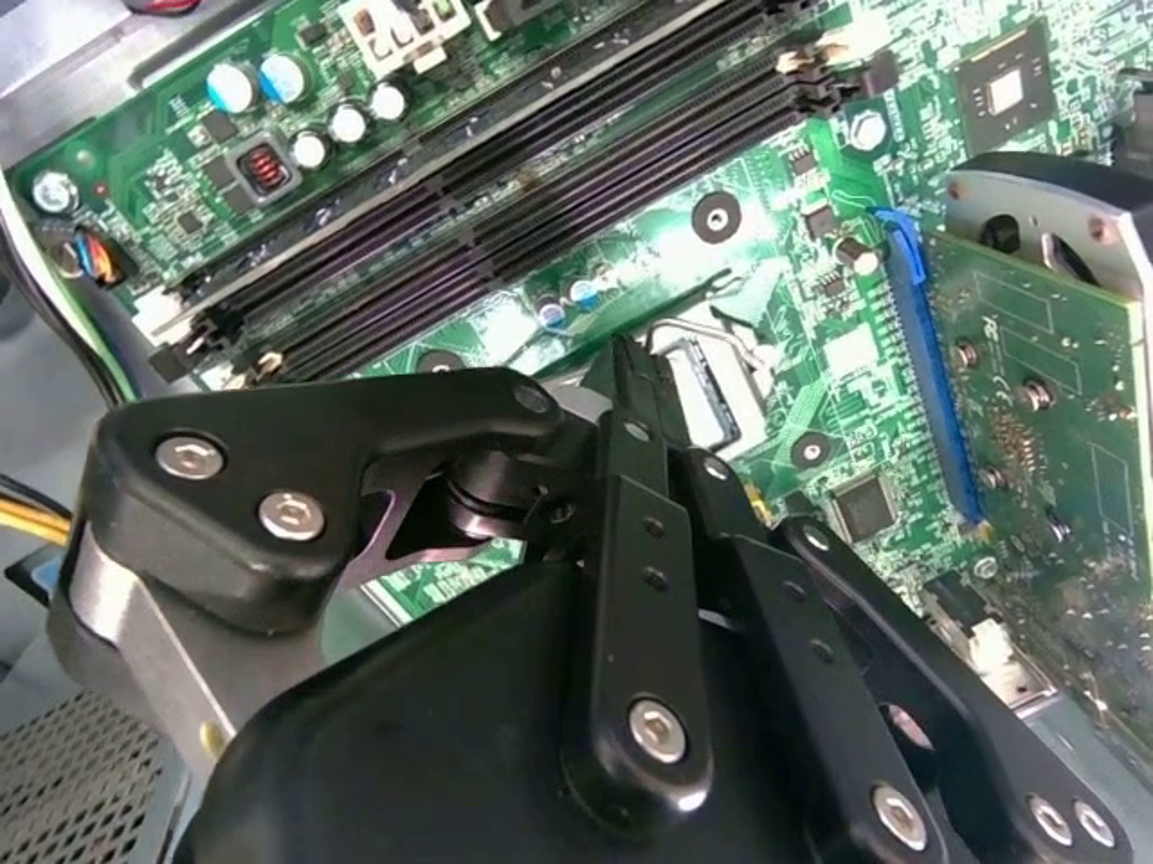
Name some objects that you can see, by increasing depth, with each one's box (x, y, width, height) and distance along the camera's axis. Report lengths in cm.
- green expansion card: [928, 234, 225, 508], 13.9 cm
- black square chip: [202, 110, 36, 34], 14.0 cm
- black square chip: [202, 157, 34, 34], 14.4 cm
- black square chip: [222, 185, 32, 29], 14.7 cm
- green motherboard: [13, 0, 1140, 682], 14.8 cm
- black memory slot: [277, 61, 512, 295], 15.0 cm
- black memory slot: [205, 2, 555, 327], 15.0 cm
- black memory slot: [281, 72, 542, 310], 15.6 cm
- black square chip: [955, 20, 101, 135], 16.3 cm
- black square chip: [789, 151, 29, 25], 16.4 cm
- silver capacitor: [832, 236, 49, 41], 16.5 cm
- blue expansion slot: [872, 209, 112, 315], 16.8 cm
- black square chip: [803, 205, 37, 34], 17.0 cm
- black square chip: [832, 475, 63, 69], 21.7 cm

